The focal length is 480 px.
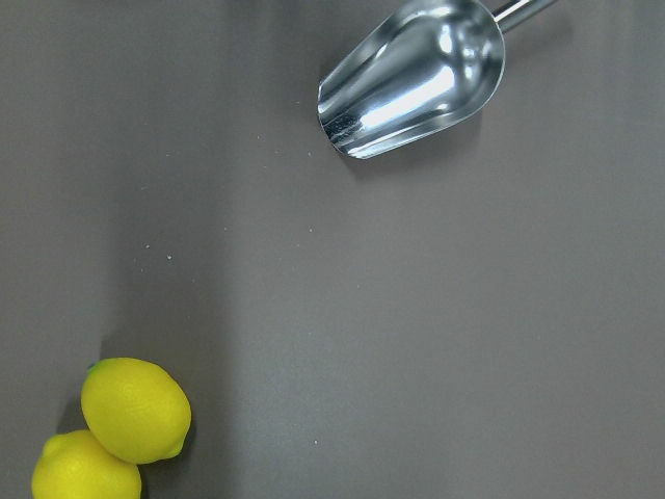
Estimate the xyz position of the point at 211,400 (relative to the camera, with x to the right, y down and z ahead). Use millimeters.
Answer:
(-102, 128, 402)

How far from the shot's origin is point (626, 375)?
420mm

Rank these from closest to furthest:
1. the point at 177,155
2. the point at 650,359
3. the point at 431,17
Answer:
the point at 431,17 → the point at 177,155 → the point at 650,359

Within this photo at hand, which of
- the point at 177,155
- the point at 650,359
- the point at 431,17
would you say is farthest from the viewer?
the point at 650,359

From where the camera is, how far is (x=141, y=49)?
38.4 centimetres

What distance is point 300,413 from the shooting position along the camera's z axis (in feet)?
1.335

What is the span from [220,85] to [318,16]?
9.7 centimetres

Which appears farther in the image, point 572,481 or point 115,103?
point 572,481

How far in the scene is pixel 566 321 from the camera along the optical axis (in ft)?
1.361

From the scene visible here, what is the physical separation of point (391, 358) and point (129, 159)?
27.1 cm

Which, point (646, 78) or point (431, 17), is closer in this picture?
point (431, 17)

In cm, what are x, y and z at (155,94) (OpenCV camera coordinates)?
(-14.3, -12.4, 38.6)

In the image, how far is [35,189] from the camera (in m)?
0.385

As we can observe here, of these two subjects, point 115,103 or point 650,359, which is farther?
point 650,359

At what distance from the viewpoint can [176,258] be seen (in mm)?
394

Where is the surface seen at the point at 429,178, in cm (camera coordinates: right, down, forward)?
(8.0, -5.8, 40.2)

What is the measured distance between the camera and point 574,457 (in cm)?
42.2

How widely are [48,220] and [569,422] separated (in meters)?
0.471

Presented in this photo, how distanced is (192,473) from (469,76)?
1.287ft

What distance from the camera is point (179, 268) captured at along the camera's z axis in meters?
0.395

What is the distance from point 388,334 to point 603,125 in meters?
0.254

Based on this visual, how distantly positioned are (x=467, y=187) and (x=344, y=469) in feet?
0.858

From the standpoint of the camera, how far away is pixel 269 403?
15.94 inches
